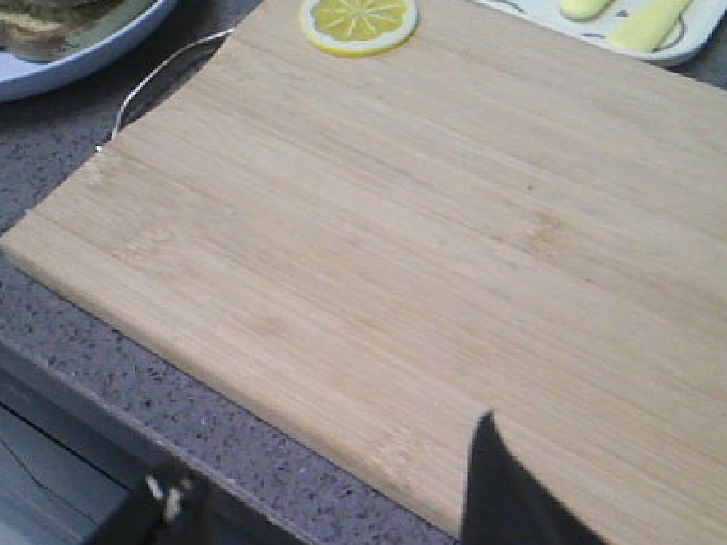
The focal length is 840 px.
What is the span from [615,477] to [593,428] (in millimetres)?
18

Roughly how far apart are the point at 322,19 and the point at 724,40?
0.20m

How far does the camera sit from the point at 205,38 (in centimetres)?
43.7

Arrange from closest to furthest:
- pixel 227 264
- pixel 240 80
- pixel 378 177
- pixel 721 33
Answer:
1. pixel 227 264
2. pixel 378 177
3. pixel 240 80
4. pixel 721 33

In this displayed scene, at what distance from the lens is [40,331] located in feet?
1.08

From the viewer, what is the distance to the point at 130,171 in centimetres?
36.1

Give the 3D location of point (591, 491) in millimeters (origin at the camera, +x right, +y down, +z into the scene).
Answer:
(73, 71, 276)

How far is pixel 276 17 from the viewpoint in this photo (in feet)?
1.38

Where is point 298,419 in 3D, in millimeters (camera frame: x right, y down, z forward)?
(-23, 52, 293)

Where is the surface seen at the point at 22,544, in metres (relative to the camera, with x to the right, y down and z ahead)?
(-0.447, 0.356, 1.078)

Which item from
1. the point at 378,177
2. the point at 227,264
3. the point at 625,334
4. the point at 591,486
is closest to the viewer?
the point at 591,486

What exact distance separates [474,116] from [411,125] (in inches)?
1.12

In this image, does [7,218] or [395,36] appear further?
[395,36]

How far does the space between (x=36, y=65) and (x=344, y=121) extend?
6.55 inches

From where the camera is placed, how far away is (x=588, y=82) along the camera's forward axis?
1.283 feet

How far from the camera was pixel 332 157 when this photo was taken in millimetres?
365

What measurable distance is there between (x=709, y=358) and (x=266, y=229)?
172 mm

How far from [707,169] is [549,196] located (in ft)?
0.22

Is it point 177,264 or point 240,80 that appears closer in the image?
point 177,264

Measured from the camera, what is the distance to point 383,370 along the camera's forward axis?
11.90 inches

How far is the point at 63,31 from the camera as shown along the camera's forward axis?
40.7cm

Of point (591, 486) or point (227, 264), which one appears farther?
point (227, 264)

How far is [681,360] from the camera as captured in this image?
0.998ft
